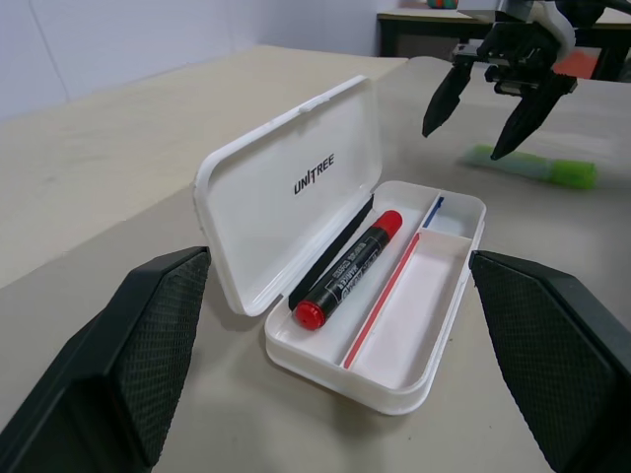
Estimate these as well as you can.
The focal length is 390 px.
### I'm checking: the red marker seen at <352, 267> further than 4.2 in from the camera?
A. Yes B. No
A

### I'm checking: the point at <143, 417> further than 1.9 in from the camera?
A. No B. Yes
B

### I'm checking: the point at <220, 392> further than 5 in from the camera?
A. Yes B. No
A

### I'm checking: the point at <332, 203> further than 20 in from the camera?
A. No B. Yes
A

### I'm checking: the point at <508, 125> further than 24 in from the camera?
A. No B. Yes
A

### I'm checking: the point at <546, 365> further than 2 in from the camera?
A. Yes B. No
A

